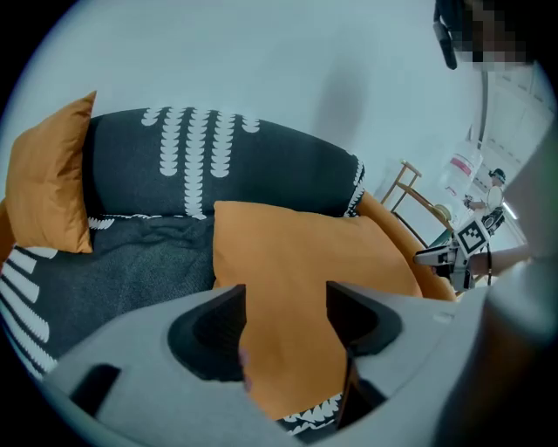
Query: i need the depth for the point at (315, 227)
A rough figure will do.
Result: Around 275mm
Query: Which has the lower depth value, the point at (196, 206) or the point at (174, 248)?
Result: The point at (174, 248)
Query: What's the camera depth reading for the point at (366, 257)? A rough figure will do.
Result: Around 254mm
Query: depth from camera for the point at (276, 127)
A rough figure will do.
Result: Around 327mm
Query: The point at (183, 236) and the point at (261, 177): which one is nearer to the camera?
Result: The point at (183, 236)
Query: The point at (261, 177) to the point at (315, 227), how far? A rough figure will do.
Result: Around 206mm
